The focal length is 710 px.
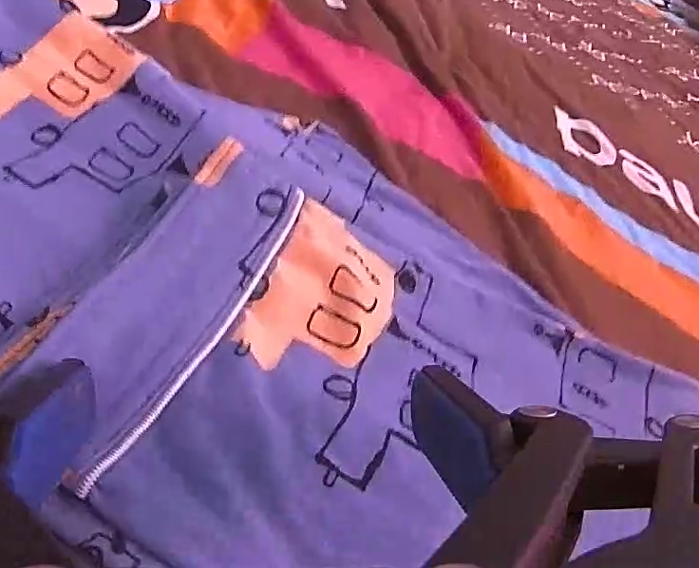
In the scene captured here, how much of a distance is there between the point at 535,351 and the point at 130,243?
0.153 meters

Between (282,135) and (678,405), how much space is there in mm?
198

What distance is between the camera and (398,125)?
0.363 m

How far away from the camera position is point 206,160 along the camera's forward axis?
0.238 metres

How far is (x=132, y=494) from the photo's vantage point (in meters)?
0.153

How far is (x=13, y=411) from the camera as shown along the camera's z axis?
0.303 ft

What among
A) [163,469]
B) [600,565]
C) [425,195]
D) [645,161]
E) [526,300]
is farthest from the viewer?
[645,161]

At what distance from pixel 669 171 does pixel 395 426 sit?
39.7 cm

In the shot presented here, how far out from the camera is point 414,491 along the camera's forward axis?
0.626 ft

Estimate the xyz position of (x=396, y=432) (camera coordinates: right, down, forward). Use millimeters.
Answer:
(14, 43, 204)

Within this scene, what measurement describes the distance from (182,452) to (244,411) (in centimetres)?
2.2

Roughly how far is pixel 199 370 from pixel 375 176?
135 millimetres

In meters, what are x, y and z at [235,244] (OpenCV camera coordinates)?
(-0.035, -0.012, 0.217)

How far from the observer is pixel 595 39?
722mm

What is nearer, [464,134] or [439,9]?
[464,134]

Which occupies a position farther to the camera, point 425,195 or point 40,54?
point 425,195

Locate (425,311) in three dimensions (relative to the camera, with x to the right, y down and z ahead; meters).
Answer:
(0.027, 0.010, 0.250)

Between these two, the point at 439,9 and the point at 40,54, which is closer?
the point at 40,54

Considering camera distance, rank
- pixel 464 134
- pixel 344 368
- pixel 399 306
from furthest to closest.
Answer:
1. pixel 464 134
2. pixel 399 306
3. pixel 344 368

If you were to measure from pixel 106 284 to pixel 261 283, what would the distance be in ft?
0.157

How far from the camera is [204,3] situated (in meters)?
0.384

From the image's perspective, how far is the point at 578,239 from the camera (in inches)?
14.27

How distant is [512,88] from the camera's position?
48.6 centimetres
